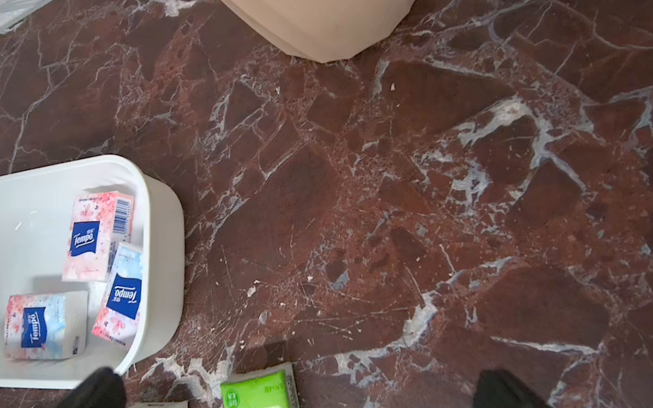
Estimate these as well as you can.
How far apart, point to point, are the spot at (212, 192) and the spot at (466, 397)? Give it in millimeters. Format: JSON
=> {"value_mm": 246}
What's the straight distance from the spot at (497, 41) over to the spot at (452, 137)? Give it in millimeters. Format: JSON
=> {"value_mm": 78}
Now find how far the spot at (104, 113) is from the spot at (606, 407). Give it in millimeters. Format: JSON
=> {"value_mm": 481}
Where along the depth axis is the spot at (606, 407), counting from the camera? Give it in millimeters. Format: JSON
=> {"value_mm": 247}
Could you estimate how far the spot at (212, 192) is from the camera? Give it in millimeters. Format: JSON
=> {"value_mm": 336}
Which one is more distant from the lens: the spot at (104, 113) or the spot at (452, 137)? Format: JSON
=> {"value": "spot at (104, 113)"}
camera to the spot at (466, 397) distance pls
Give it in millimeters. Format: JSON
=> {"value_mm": 266}
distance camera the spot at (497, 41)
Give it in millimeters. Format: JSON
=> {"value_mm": 288}
